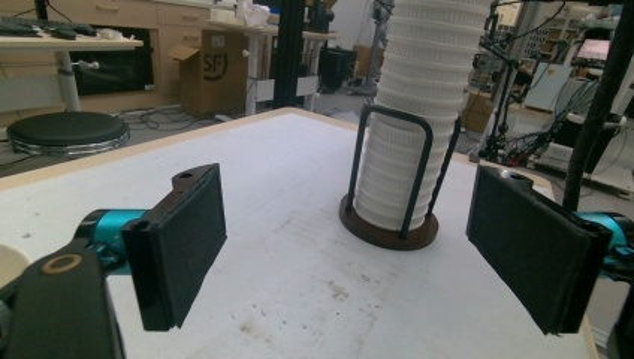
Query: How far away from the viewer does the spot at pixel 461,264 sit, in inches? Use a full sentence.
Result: Measured from the camera, the spot at pixel 461,264 is 12.1in away.
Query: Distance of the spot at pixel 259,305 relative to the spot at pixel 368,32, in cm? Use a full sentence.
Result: A string stretched from the spot at pixel 368,32 to the spot at pixel 259,305 would measure 503.2cm.
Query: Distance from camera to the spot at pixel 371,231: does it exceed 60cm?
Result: No
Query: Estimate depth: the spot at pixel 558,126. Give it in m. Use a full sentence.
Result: From where the picture was taken, the spot at pixel 558,126 is about 2.469m away.
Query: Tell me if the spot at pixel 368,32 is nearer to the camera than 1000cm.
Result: Yes
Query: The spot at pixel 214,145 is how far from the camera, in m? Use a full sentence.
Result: In camera coordinates, the spot at pixel 214,145 has a depth of 0.491m.
